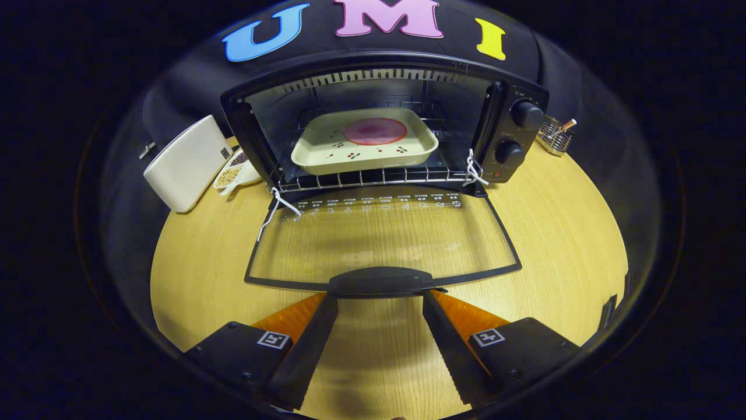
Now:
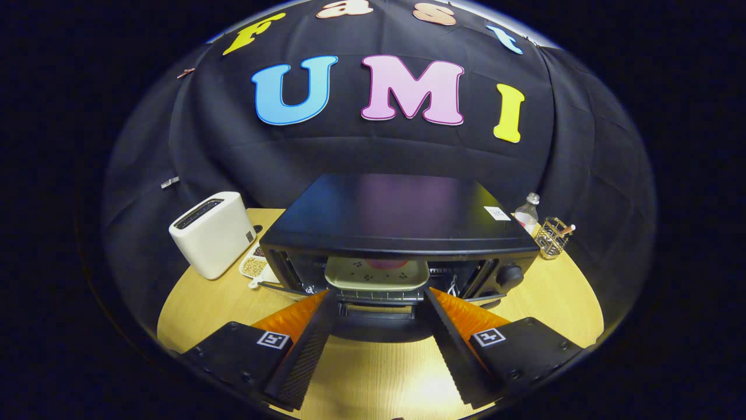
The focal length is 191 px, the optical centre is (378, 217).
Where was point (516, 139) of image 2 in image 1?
[502, 57]
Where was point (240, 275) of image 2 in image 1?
[214, 191]
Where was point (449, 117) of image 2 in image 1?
[428, 32]
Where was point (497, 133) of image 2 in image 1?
[481, 50]
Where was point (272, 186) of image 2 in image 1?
hidden
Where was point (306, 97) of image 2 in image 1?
[277, 34]
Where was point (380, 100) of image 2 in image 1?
[354, 21]
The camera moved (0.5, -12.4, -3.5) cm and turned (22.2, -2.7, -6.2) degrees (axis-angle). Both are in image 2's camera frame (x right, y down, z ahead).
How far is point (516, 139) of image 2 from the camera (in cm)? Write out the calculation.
In image 1: (502, 57)
Lens distortion: too large to triangulate
Depth by eye ≈ 56.6 cm
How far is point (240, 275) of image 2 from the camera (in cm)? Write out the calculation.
In image 1: (214, 191)
Lens distortion: too large to triangulate
Depth by eye ≈ 32.2 cm
